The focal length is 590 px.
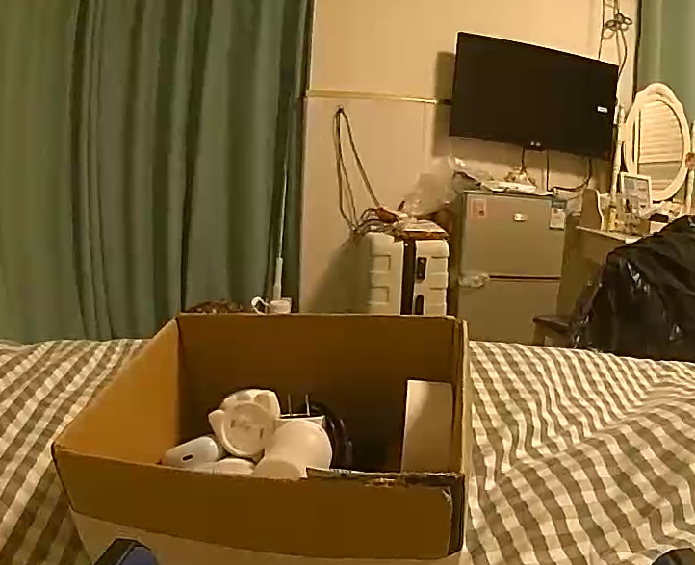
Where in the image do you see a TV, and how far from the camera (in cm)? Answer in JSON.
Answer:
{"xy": [532, 94], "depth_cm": 231.5}

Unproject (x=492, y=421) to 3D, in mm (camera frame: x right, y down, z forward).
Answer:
(122, 116, 483)

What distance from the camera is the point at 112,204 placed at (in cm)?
229.8

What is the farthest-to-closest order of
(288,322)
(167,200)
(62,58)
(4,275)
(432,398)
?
(167,200)
(62,58)
(4,275)
(288,322)
(432,398)

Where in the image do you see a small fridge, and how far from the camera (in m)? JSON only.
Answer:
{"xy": [508, 251], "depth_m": 2.079}

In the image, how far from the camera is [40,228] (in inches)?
75.21

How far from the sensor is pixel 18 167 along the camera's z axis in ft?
5.486

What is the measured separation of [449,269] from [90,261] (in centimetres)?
140.9

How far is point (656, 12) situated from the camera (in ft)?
7.608

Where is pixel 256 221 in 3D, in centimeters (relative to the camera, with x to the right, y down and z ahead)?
(-37.6, -25.5, 244.1)

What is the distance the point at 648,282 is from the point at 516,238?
2.458 feet

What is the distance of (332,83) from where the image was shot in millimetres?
2316

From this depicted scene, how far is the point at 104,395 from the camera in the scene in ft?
1.105

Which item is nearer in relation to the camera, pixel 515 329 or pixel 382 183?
pixel 515 329

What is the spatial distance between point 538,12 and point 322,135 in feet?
3.569

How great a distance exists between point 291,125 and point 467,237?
2.812 feet

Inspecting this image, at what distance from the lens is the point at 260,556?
27.3 centimetres

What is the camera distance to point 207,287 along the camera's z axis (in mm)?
2487

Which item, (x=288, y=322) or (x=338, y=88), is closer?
(x=288, y=322)
